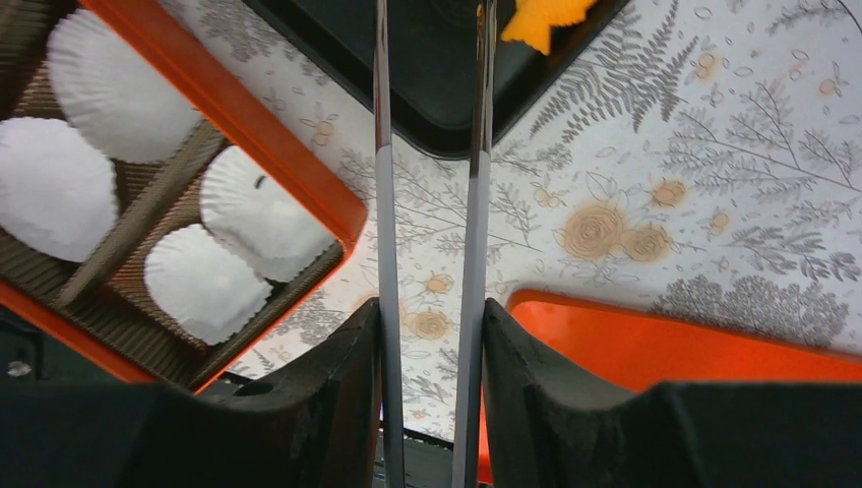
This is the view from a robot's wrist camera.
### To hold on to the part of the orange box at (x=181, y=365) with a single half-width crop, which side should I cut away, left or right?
Right

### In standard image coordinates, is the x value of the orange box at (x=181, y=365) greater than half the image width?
No

